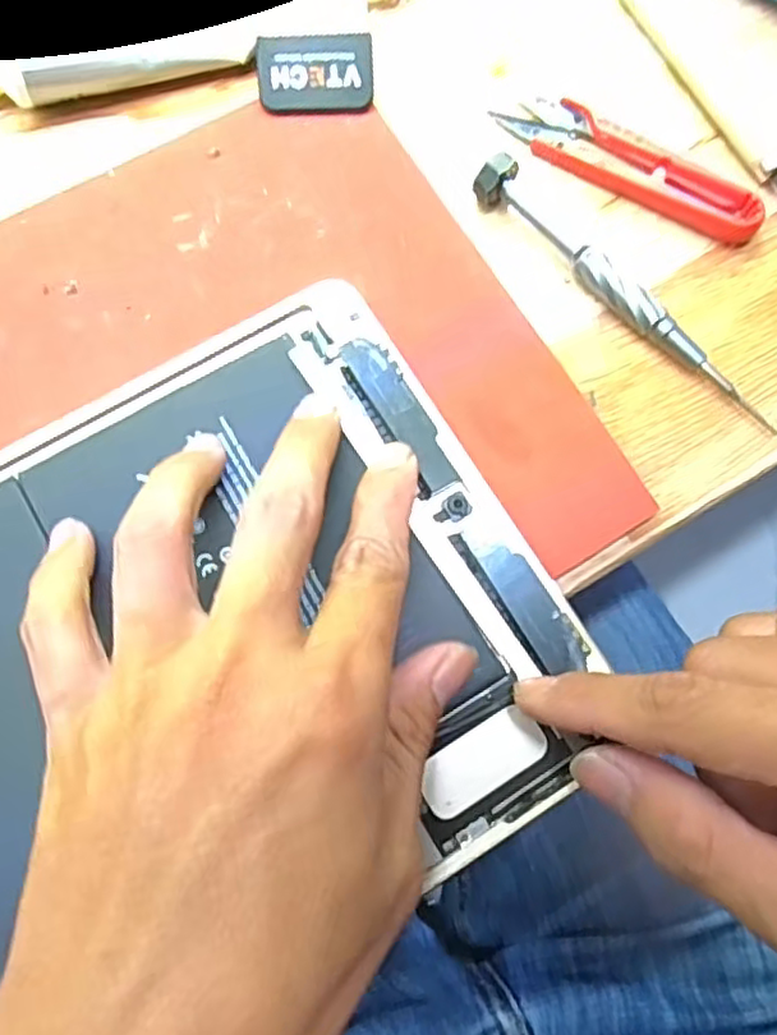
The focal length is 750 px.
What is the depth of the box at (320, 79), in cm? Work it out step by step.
Edges: (256, 72), (373, 72)
True size ≈ 4.1 cm
Size in the image = 373 - 256 = 117 px
Depth = focal length × true size / size in the image = 750 × 4.1 / 117 = 26.3 cm
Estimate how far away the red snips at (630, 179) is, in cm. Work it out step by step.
Edges: (489, 110), (747, 242)
True size ≈ 10.1 cm
Size in the image = √((747 - 489)² + (242 - 110)²) = 290 px
Depth = focal length × true size / size in the image = 750 × 10.1 / 290 = 26.1 cm
